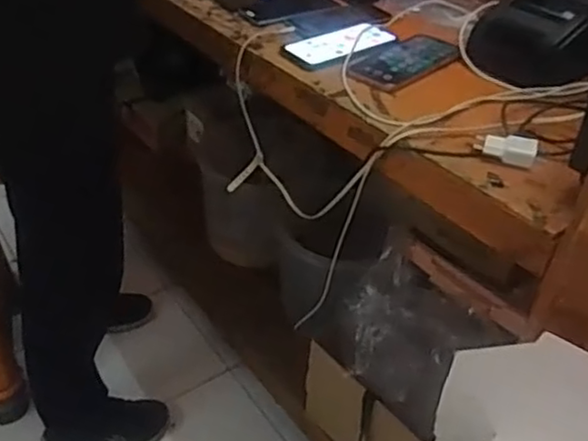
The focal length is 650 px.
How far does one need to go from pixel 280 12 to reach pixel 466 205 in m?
0.507

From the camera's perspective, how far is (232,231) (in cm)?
144.4

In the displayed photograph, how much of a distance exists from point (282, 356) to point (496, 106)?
2.269 ft

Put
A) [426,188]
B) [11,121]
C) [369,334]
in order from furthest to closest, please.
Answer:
[369,334] > [11,121] > [426,188]

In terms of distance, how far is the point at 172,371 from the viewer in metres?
1.456

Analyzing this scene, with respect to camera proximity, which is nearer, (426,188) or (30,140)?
(426,188)

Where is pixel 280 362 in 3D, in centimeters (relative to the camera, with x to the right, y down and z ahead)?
(-3.5, 28.3, 133.3)

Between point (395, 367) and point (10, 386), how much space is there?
764mm

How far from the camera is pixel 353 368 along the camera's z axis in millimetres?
1075

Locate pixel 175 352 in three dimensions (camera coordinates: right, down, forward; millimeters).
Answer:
(-281, 305, 1501)

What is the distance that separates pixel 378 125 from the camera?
834mm

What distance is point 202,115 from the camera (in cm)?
186.6

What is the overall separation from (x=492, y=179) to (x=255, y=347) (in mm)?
761

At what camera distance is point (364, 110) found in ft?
2.804

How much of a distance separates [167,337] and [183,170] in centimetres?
50.7

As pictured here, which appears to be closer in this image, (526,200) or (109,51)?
(526,200)

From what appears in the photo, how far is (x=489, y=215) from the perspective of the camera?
74.9cm

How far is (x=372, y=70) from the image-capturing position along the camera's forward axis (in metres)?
0.925

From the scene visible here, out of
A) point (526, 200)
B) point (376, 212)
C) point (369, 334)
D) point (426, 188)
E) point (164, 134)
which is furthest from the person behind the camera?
point (164, 134)

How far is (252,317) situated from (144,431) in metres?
0.318

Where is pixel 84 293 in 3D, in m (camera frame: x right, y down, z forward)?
(-0.396, 0.136, 1.176)

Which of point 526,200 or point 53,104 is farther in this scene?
point 53,104

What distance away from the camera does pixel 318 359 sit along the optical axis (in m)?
1.144
